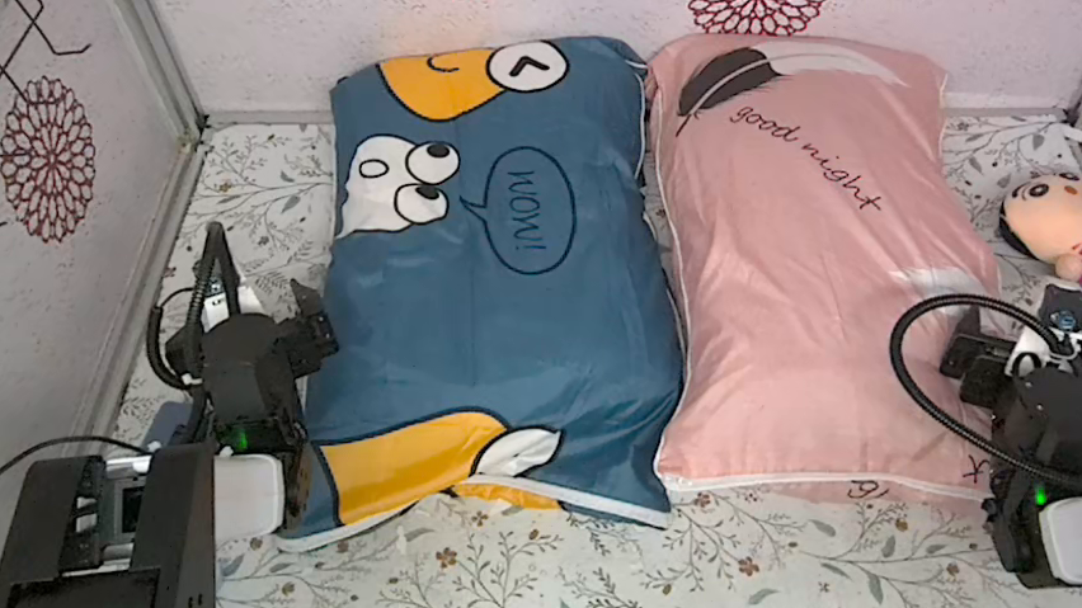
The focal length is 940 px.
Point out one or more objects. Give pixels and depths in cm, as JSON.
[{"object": "small plush doll", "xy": [1058, 213], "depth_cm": 103.8}]
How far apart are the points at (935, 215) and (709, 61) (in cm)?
32.1
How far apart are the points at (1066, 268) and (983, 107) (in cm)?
33.4
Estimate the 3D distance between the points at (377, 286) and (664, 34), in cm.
49.3
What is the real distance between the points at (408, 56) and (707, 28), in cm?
38.2
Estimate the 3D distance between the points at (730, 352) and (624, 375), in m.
0.110
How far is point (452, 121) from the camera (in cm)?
111.9
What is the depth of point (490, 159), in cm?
108.0
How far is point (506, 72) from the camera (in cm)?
114.7
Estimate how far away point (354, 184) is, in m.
1.078
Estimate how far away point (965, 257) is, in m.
0.980
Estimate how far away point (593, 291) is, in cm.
97.5
